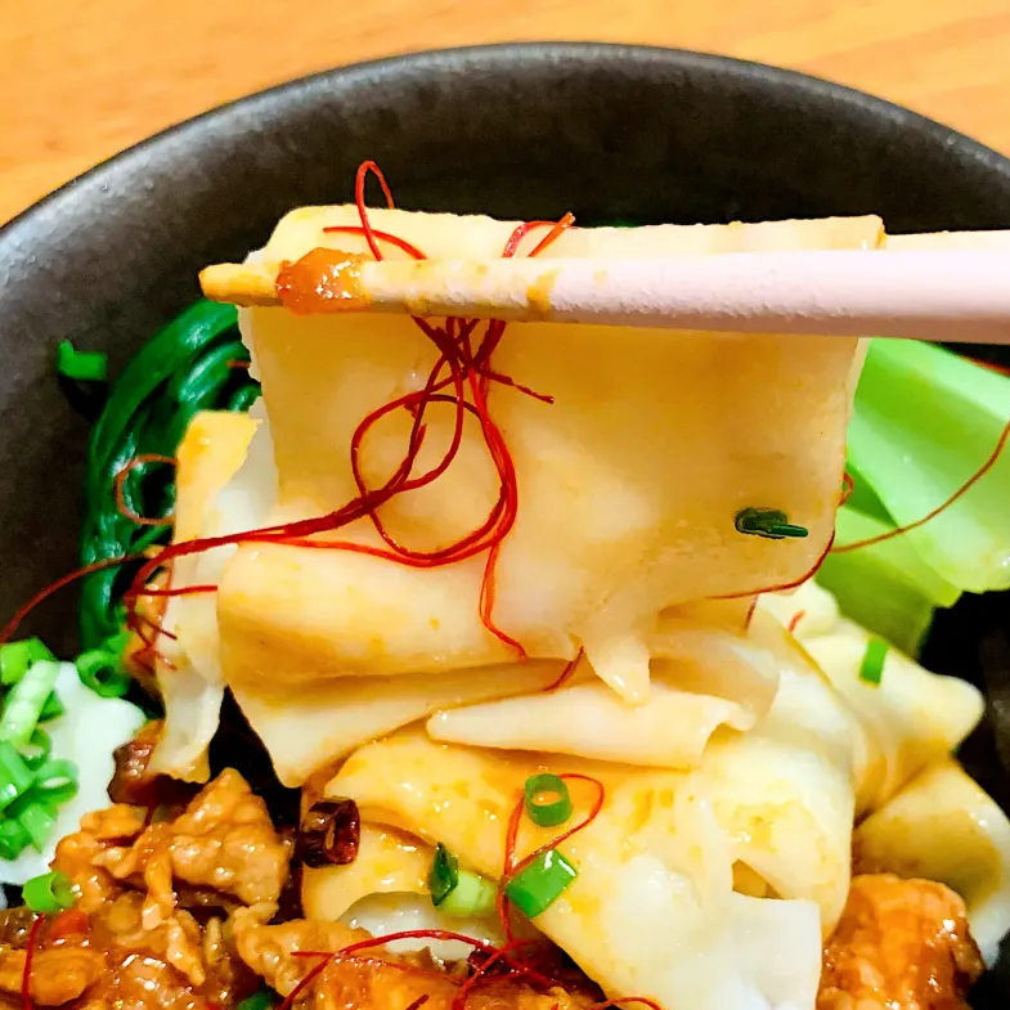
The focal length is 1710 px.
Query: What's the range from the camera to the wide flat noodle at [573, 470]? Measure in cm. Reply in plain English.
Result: Roughly 16.2 centimeters from the viewpoint.
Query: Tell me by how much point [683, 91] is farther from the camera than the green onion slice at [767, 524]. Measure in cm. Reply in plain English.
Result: Close to 4.4 centimeters.
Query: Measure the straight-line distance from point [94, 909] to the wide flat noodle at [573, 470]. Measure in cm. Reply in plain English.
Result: It's about 7.0 centimeters.
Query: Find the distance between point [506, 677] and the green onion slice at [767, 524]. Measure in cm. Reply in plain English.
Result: Looks like 3.4 centimeters.
